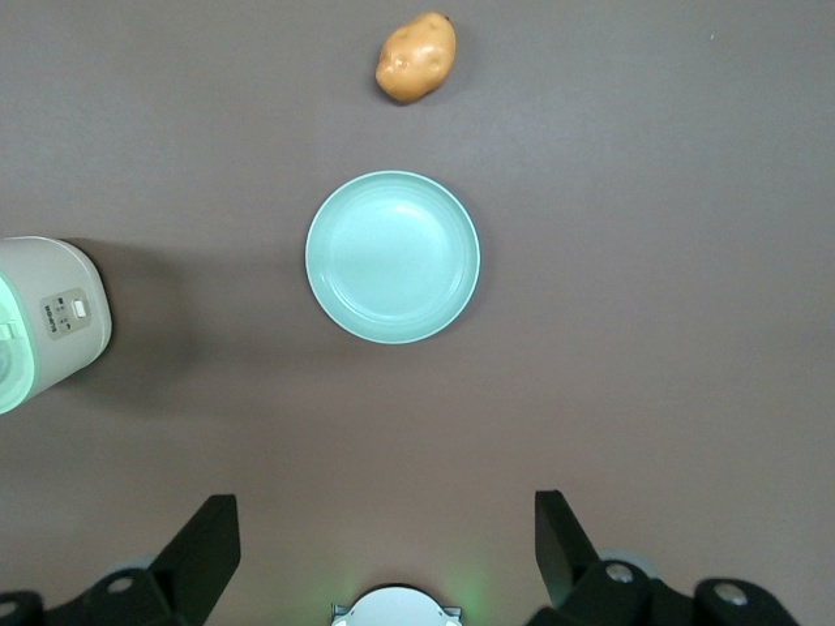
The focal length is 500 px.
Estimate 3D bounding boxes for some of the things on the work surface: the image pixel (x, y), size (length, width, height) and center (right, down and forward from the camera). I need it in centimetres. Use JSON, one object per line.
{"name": "light blue plate", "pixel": [393, 257], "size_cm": [19.4, 19.3, 1.8], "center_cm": [-2.8, -6.3, 58.7]}

